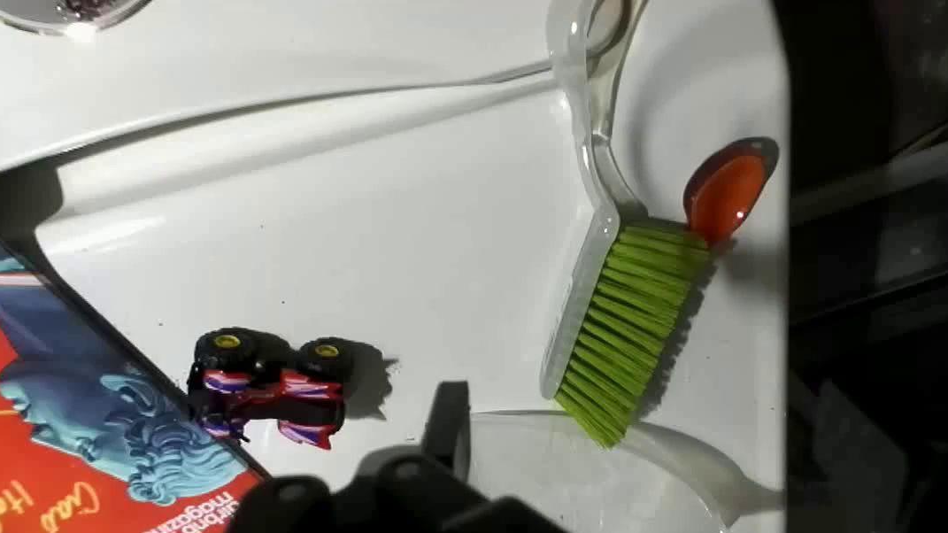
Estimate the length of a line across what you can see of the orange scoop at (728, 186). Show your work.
Physical size ≈ 4.0 cm
Endpoints: (698, 166), (755, 204)
Size in pixels = √((755 − 698)² + (204 − 166)²) = 69 px
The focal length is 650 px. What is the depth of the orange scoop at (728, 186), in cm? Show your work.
Distance from the camera = focal length × physical size / size in pixels = 650 × 4.0 / 69 = 37.7 cm
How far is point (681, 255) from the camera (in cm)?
34.4
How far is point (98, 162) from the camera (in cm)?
32.1
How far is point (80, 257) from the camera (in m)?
0.33
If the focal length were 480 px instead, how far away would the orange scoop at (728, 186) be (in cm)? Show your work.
Distance from the camera = focal length × physical size / size in pixels = 480 × 4.0 / 69 = 27.8 cm
